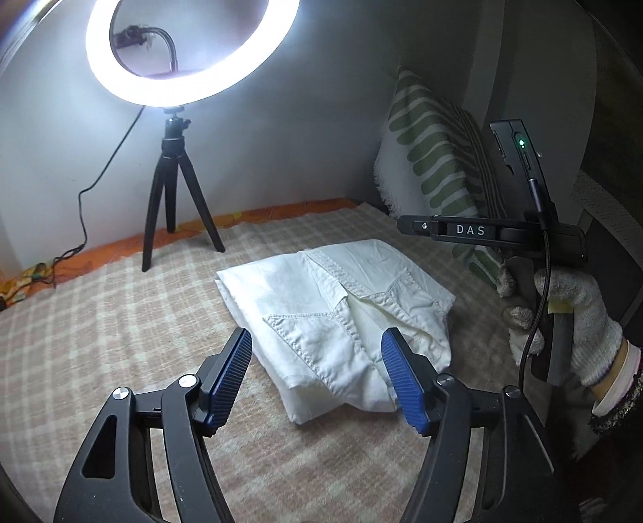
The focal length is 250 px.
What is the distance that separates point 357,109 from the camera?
0.50 meters

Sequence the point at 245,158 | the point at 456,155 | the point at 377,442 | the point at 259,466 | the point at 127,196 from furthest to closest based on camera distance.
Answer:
the point at 456,155 > the point at 245,158 > the point at 127,196 > the point at 377,442 > the point at 259,466

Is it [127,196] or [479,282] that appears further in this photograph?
[479,282]

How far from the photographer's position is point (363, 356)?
219 millimetres

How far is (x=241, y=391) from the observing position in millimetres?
204

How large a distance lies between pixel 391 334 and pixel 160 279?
0.31 metres

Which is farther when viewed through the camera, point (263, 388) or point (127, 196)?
point (127, 196)

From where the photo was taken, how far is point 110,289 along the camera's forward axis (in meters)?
0.25

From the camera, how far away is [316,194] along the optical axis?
0.59 metres

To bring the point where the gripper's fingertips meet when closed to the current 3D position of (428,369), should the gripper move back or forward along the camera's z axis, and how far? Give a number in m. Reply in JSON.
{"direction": "back", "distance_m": 0.052}

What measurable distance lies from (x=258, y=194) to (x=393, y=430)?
47.0 centimetres

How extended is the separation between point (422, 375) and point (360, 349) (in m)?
0.16

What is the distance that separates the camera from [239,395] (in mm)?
201

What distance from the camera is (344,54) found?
15.05 inches

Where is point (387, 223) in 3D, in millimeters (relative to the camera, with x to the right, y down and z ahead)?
(166, -102, 566)

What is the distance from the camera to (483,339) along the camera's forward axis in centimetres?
31.9

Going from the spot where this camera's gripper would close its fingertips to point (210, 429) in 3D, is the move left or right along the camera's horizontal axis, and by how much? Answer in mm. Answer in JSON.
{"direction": "left", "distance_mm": 32}

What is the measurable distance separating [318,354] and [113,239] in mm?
401

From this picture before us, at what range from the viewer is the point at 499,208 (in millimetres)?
759

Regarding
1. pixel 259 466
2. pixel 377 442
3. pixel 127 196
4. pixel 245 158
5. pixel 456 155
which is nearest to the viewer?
pixel 259 466

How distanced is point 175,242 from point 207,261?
0.253 ft

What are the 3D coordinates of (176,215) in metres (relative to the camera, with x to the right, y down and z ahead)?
(-0.255, -0.093, 0.388)

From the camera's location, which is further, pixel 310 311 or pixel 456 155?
pixel 456 155

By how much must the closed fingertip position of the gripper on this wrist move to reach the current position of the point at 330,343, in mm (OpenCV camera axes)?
(12, 36, 88)

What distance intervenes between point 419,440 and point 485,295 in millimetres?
354

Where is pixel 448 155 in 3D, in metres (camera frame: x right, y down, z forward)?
(0.320, -0.270, 0.499)

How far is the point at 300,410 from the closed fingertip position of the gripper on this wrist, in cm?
9.8
